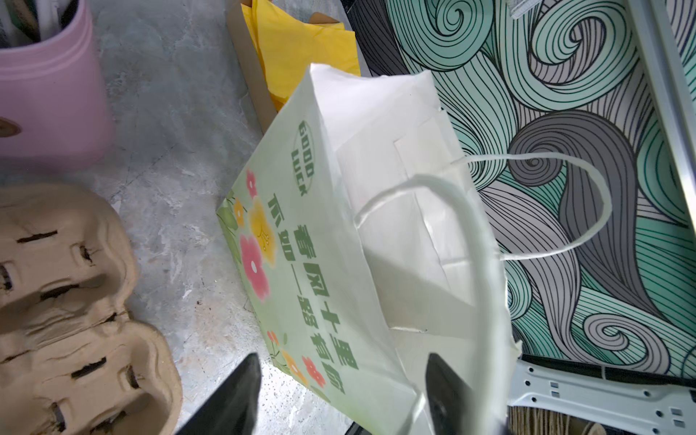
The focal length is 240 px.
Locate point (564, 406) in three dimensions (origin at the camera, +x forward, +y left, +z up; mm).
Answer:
(316, -289, -221)

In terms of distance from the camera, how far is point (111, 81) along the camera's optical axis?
0.923 feet

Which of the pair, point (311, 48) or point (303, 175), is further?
point (311, 48)

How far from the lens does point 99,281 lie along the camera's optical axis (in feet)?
0.724

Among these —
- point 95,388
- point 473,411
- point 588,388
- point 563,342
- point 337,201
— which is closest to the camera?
point 473,411

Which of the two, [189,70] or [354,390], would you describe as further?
[189,70]

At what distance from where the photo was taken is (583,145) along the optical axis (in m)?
0.461

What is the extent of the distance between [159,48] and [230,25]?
0.368 ft

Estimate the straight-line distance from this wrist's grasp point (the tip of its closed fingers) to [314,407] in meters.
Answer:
0.320

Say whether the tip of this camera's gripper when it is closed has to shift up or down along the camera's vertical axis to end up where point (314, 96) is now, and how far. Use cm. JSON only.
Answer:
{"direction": "up", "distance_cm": 10.5}

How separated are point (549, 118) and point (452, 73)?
0.215m

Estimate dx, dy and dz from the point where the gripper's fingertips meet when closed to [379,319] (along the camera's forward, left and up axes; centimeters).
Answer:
(1.9, -1.8, 0.9)

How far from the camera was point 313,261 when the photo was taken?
144 mm

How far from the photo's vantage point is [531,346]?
2.182ft

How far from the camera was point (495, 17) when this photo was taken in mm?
472

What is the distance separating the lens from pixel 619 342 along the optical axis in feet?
1.757

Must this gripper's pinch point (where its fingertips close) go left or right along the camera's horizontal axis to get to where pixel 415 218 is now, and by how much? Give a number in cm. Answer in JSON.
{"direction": "right", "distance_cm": 6.8}

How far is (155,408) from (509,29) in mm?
738

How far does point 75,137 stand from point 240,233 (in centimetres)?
15.4

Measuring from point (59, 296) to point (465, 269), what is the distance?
337 millimetres

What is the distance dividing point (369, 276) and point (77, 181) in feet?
1.048

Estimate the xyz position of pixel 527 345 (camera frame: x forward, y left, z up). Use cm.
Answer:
(67.2, -51.0, -31.3)

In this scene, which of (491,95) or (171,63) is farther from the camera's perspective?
(491,95)

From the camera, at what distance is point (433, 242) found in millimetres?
223

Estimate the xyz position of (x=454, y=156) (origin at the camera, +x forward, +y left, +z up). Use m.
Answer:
(0.188, -0.086, 0.049)

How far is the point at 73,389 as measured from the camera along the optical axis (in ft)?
0.661

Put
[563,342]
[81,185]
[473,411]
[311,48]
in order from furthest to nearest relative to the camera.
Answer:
[563,342] > [311,48] > [81,185] > [473,411]
